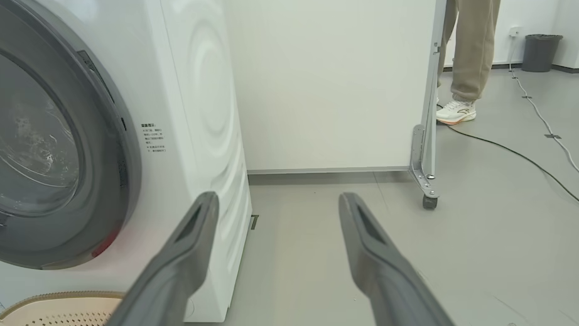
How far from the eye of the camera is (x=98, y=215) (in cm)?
44.0

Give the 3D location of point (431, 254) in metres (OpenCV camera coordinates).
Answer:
(0.357, 0.231, 0.779)

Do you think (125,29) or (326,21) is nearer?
(125,29)

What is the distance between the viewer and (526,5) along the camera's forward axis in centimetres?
250.2

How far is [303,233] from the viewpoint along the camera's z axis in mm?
898

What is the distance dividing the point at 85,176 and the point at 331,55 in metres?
0.723

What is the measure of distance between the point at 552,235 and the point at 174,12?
3.266 ft

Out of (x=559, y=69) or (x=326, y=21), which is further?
(x=559, y=69)

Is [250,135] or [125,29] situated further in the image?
[250,135]

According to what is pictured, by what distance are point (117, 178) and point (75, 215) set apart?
12.9cm

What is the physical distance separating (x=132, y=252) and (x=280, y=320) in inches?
13.04

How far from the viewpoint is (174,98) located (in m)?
0.436

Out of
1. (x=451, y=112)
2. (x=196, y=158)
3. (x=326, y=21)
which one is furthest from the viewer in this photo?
(x=451, y=112)

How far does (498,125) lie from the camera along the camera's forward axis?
1552 mm

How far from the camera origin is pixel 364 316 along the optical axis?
617 mm

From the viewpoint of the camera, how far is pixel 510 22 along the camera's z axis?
2.580 m

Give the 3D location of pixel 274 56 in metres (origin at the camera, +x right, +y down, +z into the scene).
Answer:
(-0.049, -0.312, 0.942)

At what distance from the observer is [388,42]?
906 mm

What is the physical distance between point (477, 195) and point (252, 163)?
2.419 feet

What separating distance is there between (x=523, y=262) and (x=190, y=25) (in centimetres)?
87.4

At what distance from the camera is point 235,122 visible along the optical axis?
82.2 cm

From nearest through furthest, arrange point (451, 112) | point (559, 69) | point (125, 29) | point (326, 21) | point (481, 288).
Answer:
1. point (125, 29)
2. point (481, 288)
3. point (326, 21)
4. point (451, 112)
5. point (559, 69)

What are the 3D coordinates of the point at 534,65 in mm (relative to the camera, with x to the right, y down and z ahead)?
(1844, -730, 2480)
